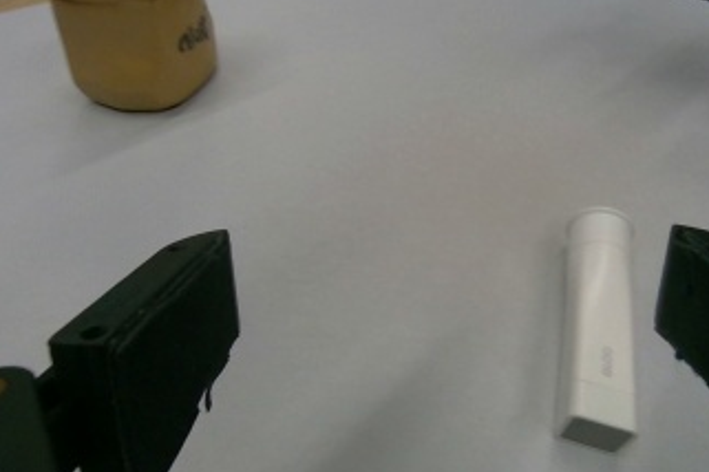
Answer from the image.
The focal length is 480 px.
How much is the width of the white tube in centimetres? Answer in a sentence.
From the image, the width of the white tube is estimated at 2.2 cm.
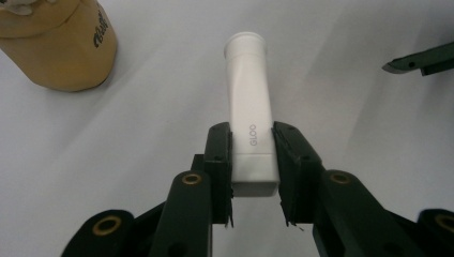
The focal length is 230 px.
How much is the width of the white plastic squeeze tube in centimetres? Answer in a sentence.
From the image, the width of the white plastic squeeze tube is estimated at 1.6 cm.
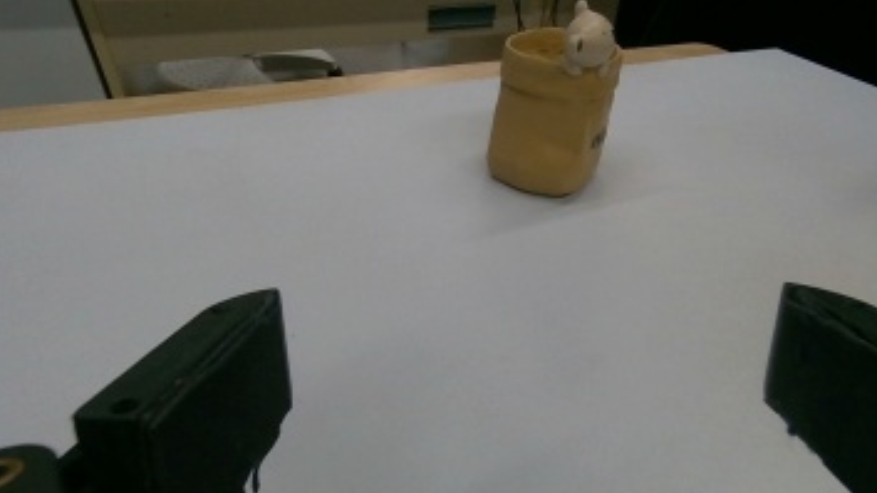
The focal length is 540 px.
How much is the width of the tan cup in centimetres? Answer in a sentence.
From the image, the width of the tan cup is estimated at 6.2 cm.
